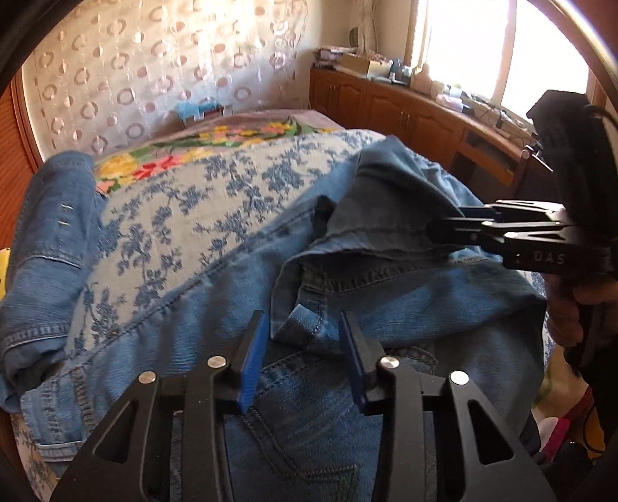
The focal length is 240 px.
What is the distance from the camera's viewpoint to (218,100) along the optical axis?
1.41 m

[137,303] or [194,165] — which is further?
[194,165]

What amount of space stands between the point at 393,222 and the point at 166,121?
1840mm

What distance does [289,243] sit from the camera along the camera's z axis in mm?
175

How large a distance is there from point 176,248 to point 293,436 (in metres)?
0.17

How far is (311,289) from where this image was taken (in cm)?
14.7

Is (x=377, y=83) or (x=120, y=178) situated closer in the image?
(x=120, y=178)

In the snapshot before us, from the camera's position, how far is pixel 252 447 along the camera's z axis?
0.09 metres

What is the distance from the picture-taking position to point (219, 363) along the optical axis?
7.2cm

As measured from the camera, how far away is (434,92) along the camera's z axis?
3.386 feet

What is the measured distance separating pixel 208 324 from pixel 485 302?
0.18 m

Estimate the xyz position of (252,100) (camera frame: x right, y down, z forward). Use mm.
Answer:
(-402, -1253, 1536)

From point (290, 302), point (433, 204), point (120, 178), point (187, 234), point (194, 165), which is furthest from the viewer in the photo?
point (120, 178)

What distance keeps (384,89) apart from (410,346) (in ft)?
5.08

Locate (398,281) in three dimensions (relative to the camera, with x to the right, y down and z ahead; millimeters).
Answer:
(62, 14, 147)

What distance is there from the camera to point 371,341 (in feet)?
0.28

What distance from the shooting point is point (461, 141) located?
0.89 meters
